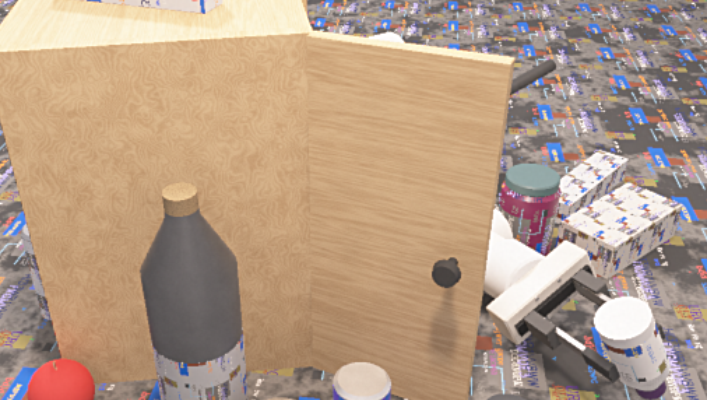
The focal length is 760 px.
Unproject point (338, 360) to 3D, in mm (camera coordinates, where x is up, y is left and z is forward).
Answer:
(-184, 17, 869)

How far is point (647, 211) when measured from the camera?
1109 millimetres

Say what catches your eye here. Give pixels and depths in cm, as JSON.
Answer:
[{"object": "box", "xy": [621, 227], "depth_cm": 107.3}, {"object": "bottle", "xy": [635, 346], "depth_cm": 75.5}]

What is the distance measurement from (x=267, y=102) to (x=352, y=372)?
26.5cm

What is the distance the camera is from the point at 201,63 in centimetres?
68.7

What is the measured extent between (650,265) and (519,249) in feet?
0.860

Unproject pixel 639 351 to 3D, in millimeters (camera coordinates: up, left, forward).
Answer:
(-147, -275, 760)

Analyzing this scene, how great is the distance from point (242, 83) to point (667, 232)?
2.344 feet

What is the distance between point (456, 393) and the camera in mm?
819

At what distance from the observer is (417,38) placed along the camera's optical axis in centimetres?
189.5

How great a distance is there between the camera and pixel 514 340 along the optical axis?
89.9 cm

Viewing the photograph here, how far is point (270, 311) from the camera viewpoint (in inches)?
33.28

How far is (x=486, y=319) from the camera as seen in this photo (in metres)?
0.981

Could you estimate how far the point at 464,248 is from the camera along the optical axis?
72.7cm

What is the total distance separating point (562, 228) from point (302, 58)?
0.540 m
